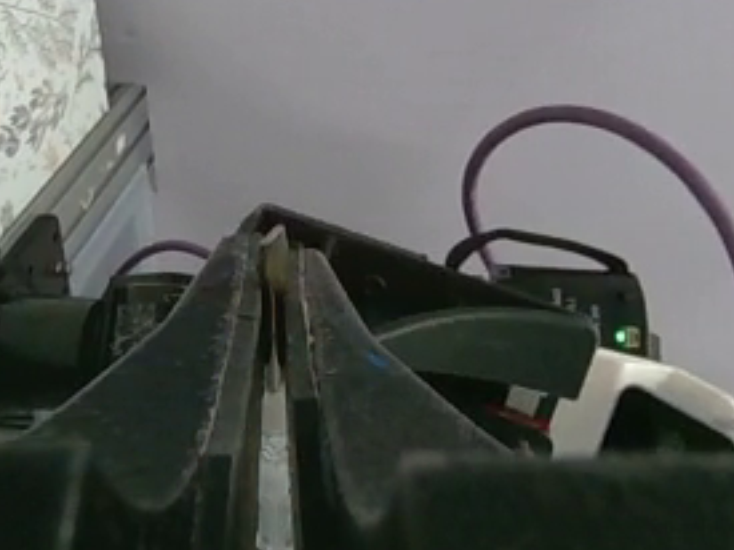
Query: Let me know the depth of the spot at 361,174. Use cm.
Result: 82.0 cm.
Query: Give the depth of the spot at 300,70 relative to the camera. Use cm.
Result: 77.7 cm.
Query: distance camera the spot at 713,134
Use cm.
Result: 77.2 cm.
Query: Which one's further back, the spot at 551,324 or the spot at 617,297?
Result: The spot at 617,297.
